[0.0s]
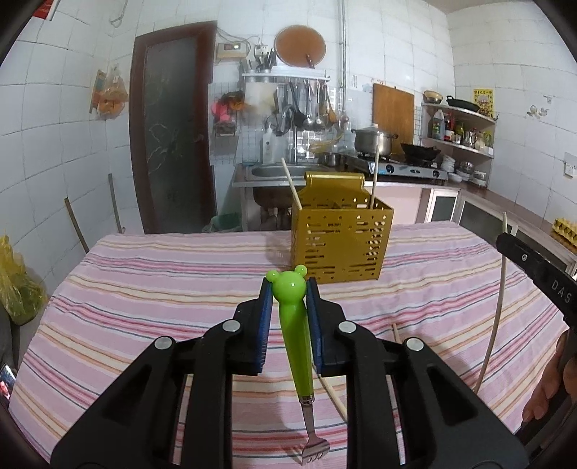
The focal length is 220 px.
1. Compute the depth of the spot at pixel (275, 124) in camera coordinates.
~136.8 cm.
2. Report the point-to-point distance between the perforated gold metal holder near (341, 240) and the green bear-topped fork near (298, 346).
~23.6 cm.
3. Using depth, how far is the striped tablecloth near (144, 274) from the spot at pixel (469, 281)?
~62.5 cm.
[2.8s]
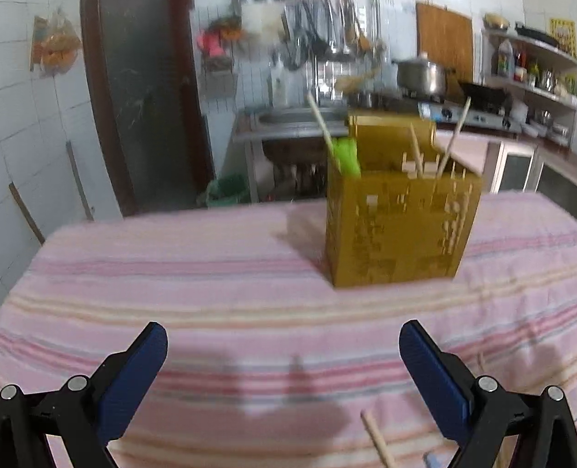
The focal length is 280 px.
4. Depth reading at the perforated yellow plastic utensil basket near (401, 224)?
~25.6 cm.
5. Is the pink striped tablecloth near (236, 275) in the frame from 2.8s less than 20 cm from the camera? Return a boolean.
False
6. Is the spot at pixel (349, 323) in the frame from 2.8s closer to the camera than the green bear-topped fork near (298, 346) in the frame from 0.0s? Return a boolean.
False
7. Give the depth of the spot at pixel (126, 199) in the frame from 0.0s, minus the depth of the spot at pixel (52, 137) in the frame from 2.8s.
32.0 cm.
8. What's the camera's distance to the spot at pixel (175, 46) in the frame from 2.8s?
~113.6 cm.
